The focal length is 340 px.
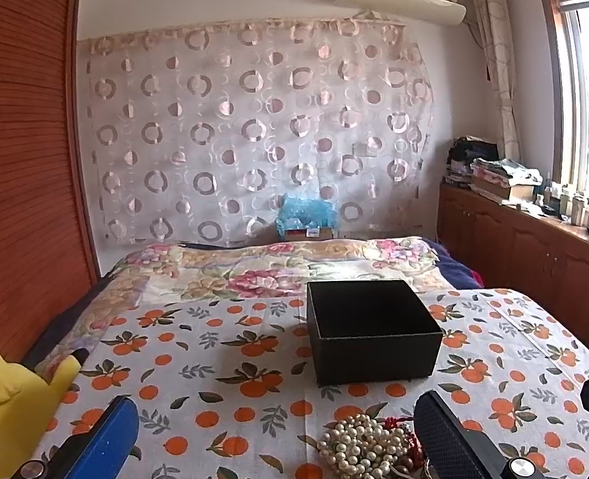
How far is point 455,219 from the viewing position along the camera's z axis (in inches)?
83.87

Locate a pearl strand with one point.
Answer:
[363, 448]

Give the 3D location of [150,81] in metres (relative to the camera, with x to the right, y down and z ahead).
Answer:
(-0.881, -1.044, 1.863)

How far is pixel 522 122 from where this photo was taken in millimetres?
1797

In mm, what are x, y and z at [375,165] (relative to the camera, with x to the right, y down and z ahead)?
(538, -501, 2189)

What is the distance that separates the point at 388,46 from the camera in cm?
196.7

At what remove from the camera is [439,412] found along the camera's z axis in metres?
0.09

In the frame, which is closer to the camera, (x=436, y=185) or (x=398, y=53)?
(x=398, y=53)

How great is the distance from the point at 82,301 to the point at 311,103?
1720 millimetres

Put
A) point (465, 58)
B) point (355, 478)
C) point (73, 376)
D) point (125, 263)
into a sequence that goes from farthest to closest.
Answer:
1. point (465, 58)
2. point (125, 263)
3. point (73, 376)
4. point (355, 478)

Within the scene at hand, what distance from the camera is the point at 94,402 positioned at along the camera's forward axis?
0.895ft

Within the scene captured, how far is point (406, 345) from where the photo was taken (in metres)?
0.30

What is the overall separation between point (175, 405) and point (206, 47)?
2.15m

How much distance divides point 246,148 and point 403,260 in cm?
120.3

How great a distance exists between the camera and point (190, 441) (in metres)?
0.24

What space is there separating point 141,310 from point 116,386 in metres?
0.17

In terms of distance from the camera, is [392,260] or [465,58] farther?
[465,58]

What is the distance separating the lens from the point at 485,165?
1.73m
